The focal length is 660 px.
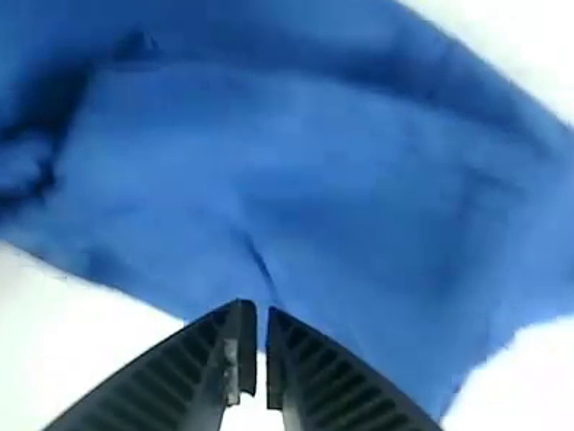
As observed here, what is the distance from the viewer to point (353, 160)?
183mm

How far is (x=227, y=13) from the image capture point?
6.81 inches

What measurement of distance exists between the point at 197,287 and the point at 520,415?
114mm

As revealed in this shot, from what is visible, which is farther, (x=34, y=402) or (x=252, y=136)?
(x=34, y=402)

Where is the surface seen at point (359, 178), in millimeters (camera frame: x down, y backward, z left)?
(-10, -187, -20)

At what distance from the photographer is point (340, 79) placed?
0.177 metres

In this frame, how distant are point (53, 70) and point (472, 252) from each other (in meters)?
0.128

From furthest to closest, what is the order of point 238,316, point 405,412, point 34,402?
point 34,402 > point 238,316 > point 405,412

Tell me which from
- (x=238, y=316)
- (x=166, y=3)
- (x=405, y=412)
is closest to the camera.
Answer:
(x=405, y=412)

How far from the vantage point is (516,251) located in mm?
190

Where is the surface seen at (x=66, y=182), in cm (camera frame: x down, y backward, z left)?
(-0.9, -18.0, 6.0)

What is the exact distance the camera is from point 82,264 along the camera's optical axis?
0.194 meters

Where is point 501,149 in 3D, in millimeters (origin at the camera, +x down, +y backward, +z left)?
(-18, -181, -58)

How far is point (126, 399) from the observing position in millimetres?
103

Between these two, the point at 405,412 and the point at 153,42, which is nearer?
the point at 405,412

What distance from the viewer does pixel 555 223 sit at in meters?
0.187

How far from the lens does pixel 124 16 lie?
6.86 inches

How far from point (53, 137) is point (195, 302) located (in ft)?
0.204

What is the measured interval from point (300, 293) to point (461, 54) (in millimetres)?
79

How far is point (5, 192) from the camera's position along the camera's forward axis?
7.34 inches

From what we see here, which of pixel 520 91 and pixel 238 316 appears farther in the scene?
pixel 520 91

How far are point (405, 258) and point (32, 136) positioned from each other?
112mm

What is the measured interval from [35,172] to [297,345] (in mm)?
99
